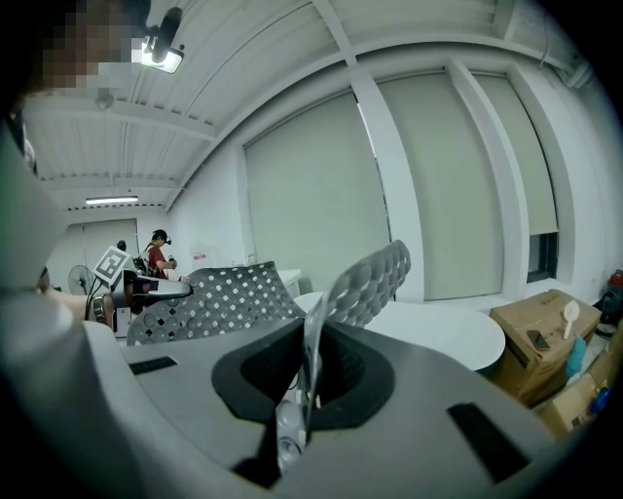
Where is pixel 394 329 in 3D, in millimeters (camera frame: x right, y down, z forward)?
(469, 457, 687)

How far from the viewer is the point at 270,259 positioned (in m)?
1.753

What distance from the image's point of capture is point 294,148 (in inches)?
55.82

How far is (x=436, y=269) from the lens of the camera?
0.966 metres

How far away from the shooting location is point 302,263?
60.62 inches

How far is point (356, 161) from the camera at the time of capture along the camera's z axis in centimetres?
115.3

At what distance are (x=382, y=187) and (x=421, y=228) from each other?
1.513 ft

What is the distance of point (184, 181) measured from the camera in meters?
2.374

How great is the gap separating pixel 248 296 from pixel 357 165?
51.68 inches

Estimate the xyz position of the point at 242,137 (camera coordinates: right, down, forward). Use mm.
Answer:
(-910, -1481, 1610)

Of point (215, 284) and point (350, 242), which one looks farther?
point (350, 242)

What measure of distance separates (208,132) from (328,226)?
2.102m

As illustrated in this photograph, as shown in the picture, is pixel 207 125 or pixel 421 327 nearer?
pixel 421 327

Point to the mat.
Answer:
(370,278)

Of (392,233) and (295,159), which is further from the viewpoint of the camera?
(295,159)

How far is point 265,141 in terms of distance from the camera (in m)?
1.595

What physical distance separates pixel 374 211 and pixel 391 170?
0.353 metres

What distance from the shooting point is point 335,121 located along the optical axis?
46.18 inches
